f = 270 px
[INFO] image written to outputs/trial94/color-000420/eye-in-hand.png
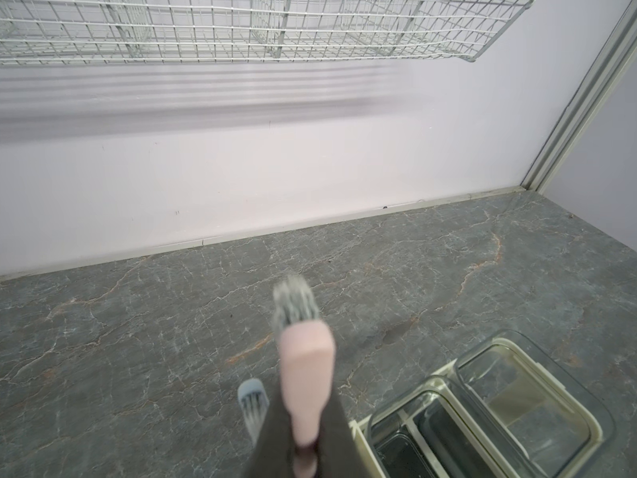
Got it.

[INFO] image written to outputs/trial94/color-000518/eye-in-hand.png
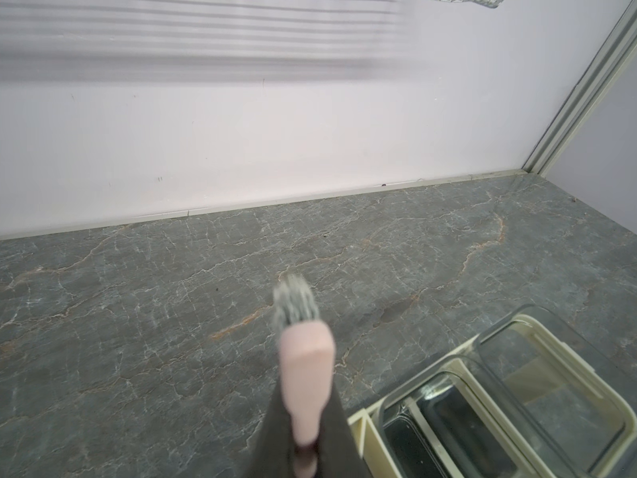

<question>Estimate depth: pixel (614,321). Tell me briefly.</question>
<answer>Along the camera's viewing axis, pixel (614,321) is 0.356 metres out.</answer>
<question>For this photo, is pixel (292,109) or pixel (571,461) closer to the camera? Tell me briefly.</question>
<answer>Between pixel (292,109) and pixel (571,461), the one more in the foreground is pixel (571,461).</answer>
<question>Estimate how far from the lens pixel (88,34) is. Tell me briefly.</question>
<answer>Relative to the camera, pixel (88,34) sits at a depth of 0.259 metres.</answer>
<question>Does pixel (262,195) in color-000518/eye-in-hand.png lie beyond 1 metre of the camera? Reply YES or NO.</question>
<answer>NO</answer>
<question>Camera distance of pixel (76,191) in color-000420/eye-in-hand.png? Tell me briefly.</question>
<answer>The z-distance from the camera to pixel (76,191) in color-000420/eye-in-hand.png is 0.339 metres.</answer>
